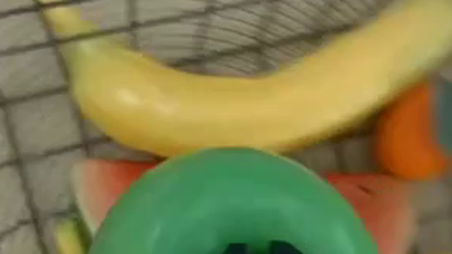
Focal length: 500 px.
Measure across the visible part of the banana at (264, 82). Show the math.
True span ≈ 15.7 cm
Edges: (81, 108), (449, 57)
Span in pixels = √((449 - 81)² + (108 - 57)²) = 372 px
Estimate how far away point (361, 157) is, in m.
0.239
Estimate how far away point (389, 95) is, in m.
0.208
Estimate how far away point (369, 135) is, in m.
0.236
